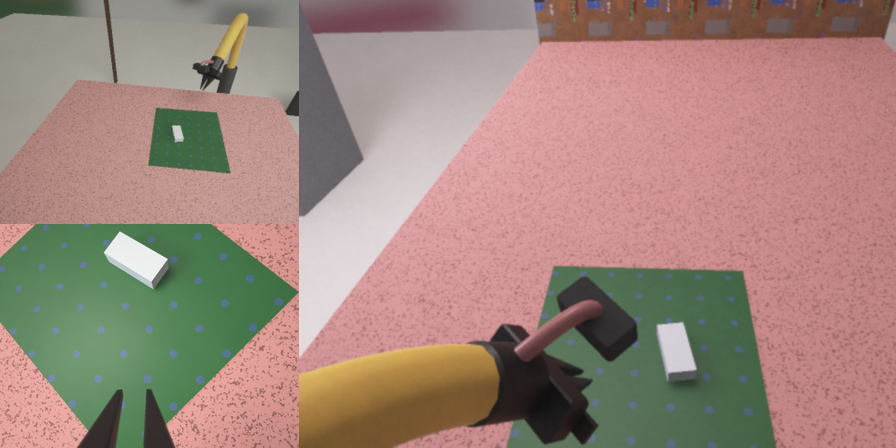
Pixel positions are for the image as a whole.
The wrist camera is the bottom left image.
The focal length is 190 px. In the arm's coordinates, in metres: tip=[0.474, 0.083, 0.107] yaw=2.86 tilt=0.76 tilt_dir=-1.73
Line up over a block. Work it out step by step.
Block: at (137, 259)
Spot straight below the gripper: (162, 386)
Error right in the image ≈ -0.026 m
Error up in the image ≈ 0.160 m
Image right, in the arm's axes = (cos(yaw), sin(yaw)) = (cos(2.86), sin(2.86)) = (-0.961, 0.278)
Image up, in the arm's axes = (-sin(yaw), cos(yaw)) = (-0.278, -0.961)
Move = error right · image right + error up · image up = -0.026 · (-0.961, 0.278) + 0.160 · (-0.278, -0.961) = (-0.019, -0.161) m
Goal = tip + move = (0.474, 0.083) + (-0.019, -0.161) = (0.455, -0.078) m
Length of the move = √((-0.019)² + (-0.161)²) = 0.162 m
Lined up before the move (within 0.02 m)? 0.162 ≥ 0.02, so no
